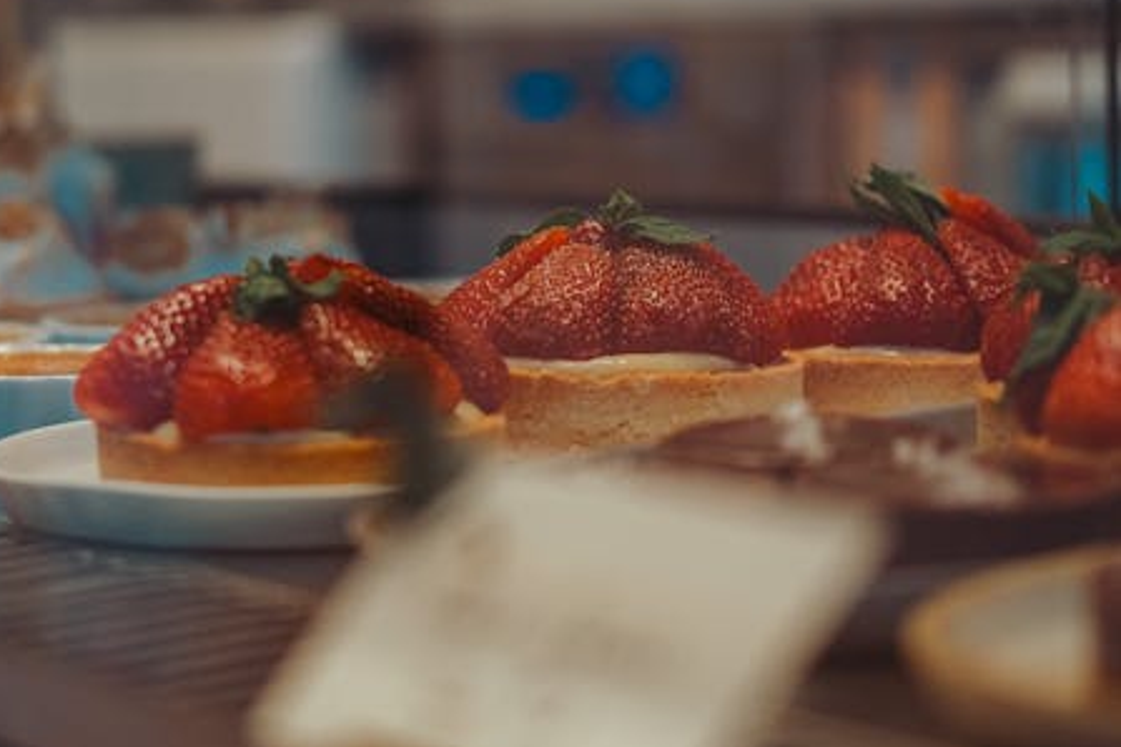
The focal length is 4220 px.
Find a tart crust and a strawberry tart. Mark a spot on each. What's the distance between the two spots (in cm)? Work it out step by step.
Tart crust: pixel (264, 454), depth ~ 93.2 cm
Strawberry tart: pixel (282, 379), depth ~ 93.0 cm
Gap in the image plane ~ 1.7 cm
Depth gap = 93.2 - 93.0 = 0.2 cm
Distance = sqrt(gap in the image plane**2 + depth gap**2) = sqrt(1.7**2 + 0.2**2) = 1.7 cm
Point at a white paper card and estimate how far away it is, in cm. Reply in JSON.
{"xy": [578, 647], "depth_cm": 68.2}
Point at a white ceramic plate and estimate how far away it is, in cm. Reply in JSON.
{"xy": [154, 507], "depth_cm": 92.7}
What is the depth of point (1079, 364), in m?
0.831
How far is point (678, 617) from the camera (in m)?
0.673
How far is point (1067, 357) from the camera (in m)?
0.837
